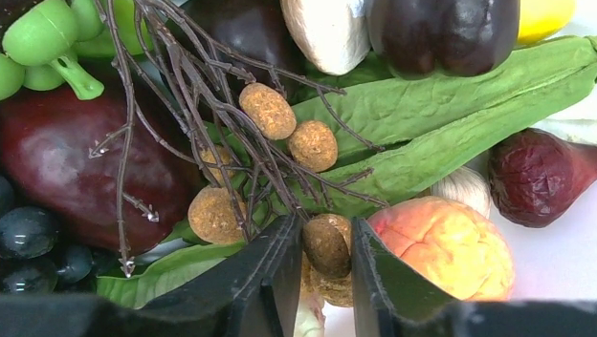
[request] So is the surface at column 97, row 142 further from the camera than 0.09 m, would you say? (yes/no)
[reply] yes
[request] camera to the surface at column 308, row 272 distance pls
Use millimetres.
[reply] 161 mm
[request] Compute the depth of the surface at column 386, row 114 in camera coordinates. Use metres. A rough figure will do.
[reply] 0.19 m
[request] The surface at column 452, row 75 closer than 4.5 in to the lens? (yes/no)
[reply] no
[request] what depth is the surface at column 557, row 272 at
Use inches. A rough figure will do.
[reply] 7 in
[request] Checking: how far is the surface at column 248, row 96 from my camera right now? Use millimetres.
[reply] 154 mm
